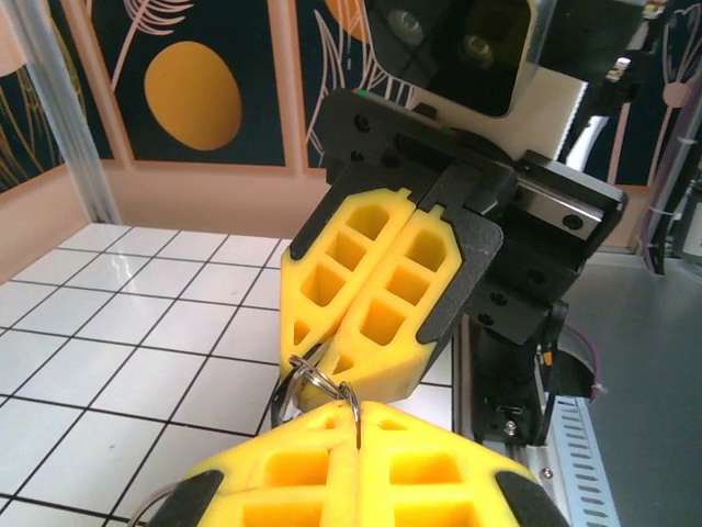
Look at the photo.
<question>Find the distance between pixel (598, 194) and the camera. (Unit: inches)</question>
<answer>Roughly 5.1 in from the viewpoint.</answer>
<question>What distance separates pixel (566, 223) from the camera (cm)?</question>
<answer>Maybe 13.5 cm.</answer>
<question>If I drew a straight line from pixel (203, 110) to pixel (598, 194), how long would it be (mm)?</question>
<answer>Best guess: 747 mm.</answer>
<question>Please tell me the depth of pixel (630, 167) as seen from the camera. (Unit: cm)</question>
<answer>66.1 cm or so.</answer>
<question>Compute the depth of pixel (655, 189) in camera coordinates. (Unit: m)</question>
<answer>0.658 m, roughly.</answer>
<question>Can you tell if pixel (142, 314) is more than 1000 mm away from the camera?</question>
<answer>no</answer>
